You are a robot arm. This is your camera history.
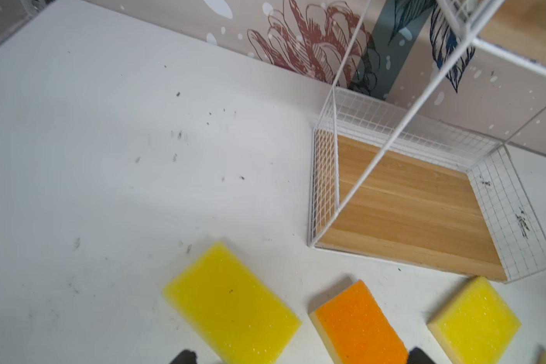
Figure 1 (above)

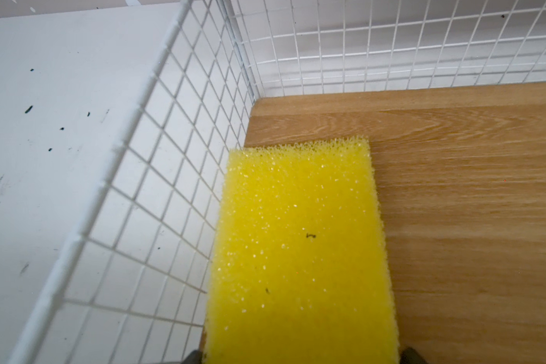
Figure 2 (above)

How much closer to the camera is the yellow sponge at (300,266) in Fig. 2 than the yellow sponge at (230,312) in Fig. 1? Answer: 14.5 centimeters
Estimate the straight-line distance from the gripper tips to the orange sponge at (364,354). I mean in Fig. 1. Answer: Around 19.6 centimeters
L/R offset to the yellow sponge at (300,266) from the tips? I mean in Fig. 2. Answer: 0.1 centimeters right
